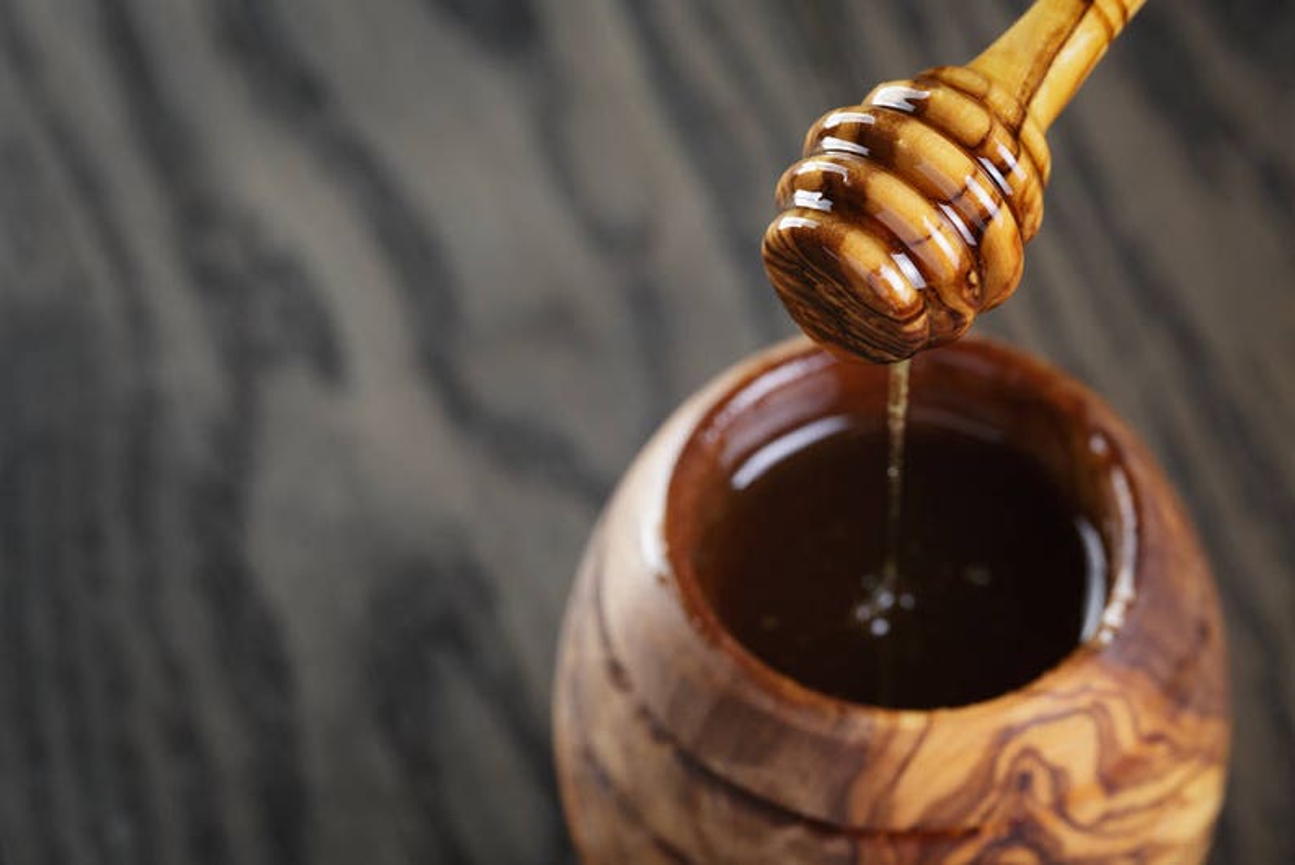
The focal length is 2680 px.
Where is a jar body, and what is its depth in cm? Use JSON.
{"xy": [873, 767], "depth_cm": 34.7}
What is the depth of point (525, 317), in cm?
51.4
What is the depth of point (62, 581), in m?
0.490
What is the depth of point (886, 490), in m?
0.404
